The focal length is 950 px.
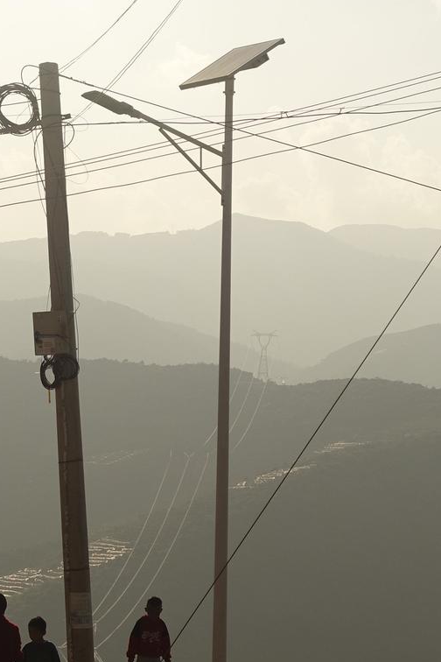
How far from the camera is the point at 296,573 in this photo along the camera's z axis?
72211 mm

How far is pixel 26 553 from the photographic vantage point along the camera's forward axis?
7907 centimetres

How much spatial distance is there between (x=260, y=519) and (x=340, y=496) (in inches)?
325

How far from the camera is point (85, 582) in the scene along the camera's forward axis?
10119mm

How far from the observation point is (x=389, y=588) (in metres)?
72.1

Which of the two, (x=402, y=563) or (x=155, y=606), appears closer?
(x=155, y=606)

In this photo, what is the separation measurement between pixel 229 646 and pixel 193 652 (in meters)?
3.08

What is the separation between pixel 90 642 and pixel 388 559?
6766cm

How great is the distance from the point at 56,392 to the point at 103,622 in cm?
5689

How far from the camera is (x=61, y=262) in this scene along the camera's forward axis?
10492mm

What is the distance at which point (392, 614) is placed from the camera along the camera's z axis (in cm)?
6980

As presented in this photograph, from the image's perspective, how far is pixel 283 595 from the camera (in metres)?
70.1

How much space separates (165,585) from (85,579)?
198 ft

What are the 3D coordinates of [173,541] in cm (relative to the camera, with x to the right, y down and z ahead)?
(-358, 1611, 7255)

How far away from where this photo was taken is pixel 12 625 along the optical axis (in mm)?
11096

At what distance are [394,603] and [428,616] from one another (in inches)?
103

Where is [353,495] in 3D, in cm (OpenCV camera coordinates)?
(1106, 1360, 7873)

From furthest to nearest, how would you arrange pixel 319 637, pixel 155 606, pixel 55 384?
pixel 319 637, pixel 155 606, pixel 55 384

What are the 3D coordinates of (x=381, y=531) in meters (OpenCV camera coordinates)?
(13.03, 16.21, 76.61)

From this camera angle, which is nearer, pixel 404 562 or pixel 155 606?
pixel 155 606

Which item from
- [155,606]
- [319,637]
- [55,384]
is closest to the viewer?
[55,384]

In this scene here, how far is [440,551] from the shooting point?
75901 millimetres

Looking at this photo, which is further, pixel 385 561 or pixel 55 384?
pixel 385 561
